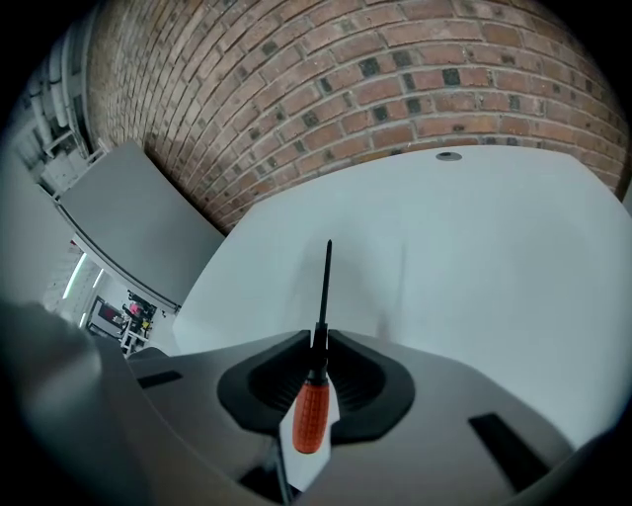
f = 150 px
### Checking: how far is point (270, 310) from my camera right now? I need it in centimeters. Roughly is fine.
approx. 21 cm

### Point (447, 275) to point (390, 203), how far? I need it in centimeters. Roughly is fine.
approx. 15 cm

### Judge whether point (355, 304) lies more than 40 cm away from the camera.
no

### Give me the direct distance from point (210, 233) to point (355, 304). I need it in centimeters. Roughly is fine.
approx. 97 cm

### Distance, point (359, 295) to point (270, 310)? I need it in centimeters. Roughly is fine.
approx. 13 cm

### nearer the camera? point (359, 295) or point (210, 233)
point (359, 295)

